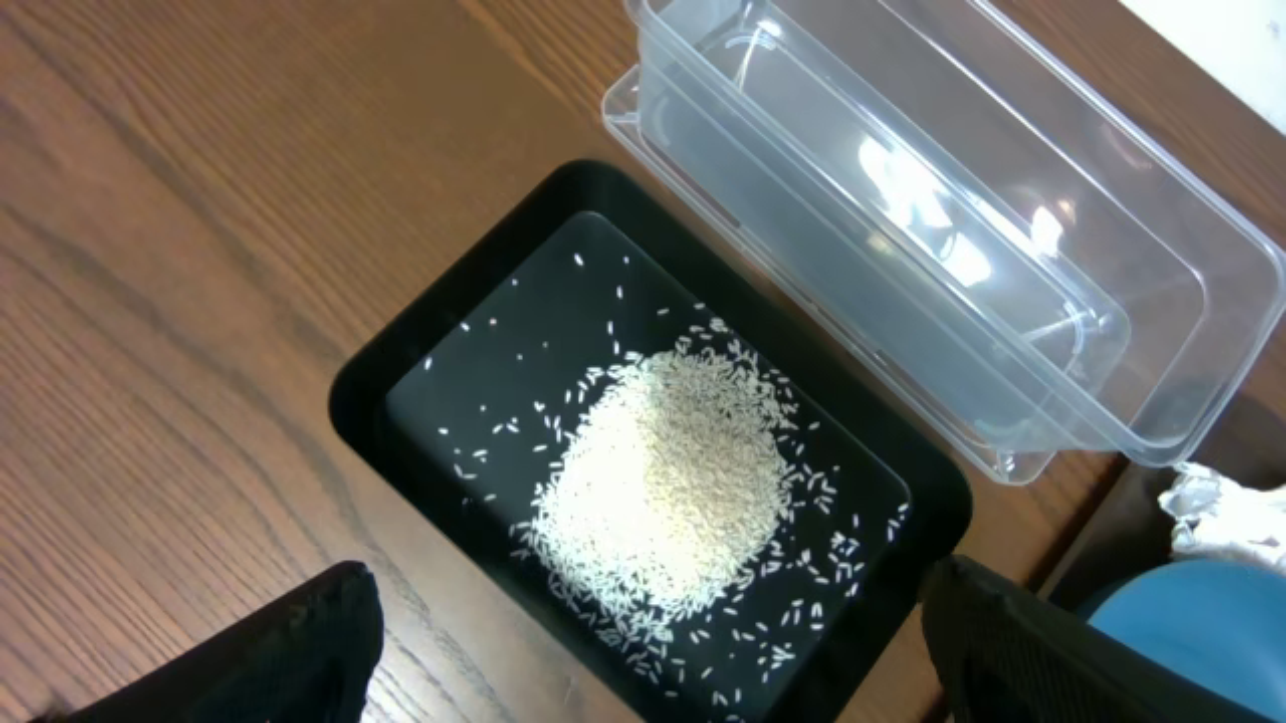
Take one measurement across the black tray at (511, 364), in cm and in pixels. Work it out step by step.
Actual size: about 28.4 cm
Edges: (448, 270), (872, 660)
Size in the image = sqrt((872 - 448)^2 + (660 - 270)^2) = 576 px
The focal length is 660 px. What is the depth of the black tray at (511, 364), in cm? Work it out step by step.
Distance from the camera = focal length * actual size / size in the image = 660 * 28.4 / 576 = 32.5 cm
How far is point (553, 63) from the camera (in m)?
0.39
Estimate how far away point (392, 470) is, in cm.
32.5
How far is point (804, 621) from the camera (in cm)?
33.2
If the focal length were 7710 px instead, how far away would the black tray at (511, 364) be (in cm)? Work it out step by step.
Distance from the camera = focal length * actual size / size in the image = 7710 * 28.4 / 576 = 380.1 cm
